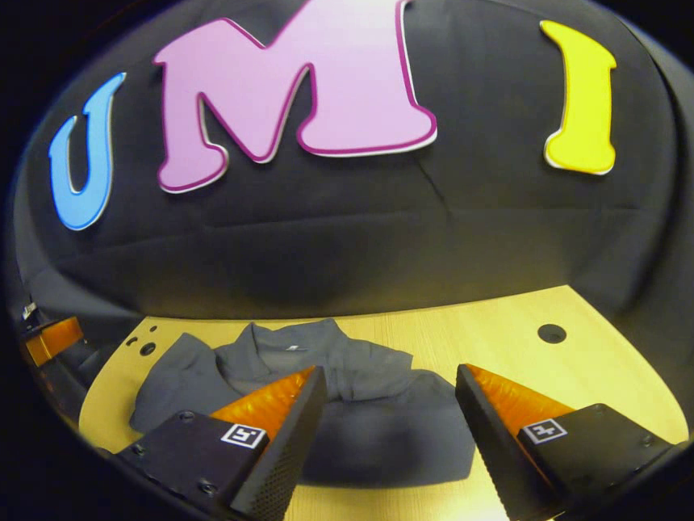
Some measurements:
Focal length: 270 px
Question: Please tell me the depth of the spot at pixel (275, 321) as seen from the camera. [mm]
Answer: Its depth is about 479 mm.

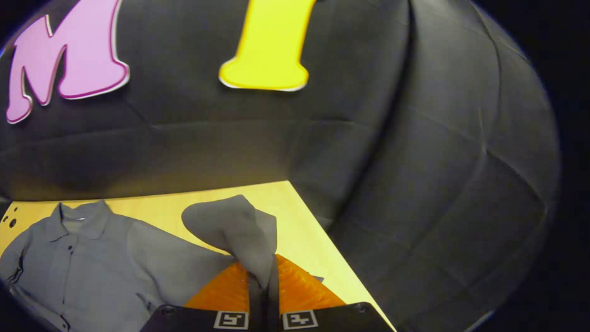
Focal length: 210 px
Question: Please tell me the depth of the spot at pixel (368, 191) as seen from the camera. [mm]
Answer: Its depth is about 553 mm.

